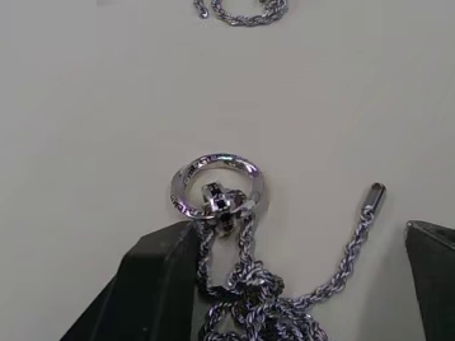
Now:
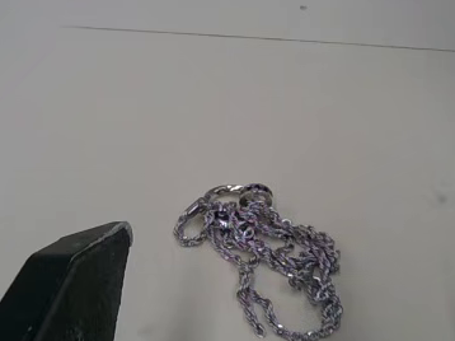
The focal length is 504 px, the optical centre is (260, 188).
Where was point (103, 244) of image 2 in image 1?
on the gripper
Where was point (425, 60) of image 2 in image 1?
out of view
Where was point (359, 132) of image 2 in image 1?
out of view
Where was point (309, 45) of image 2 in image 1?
out of view
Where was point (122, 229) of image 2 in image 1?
on the gripper
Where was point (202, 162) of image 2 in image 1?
out of view
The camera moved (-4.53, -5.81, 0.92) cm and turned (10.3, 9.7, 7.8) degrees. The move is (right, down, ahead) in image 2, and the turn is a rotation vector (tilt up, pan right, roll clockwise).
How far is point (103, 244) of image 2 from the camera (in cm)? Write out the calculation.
In image 1: it moves with the camera, so can't triangulate
Depth by eye: about 8.6 cm
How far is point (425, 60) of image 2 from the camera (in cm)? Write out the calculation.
In image 1: out of view, so can't triangulate
Depth by eye: about 23.2 cm
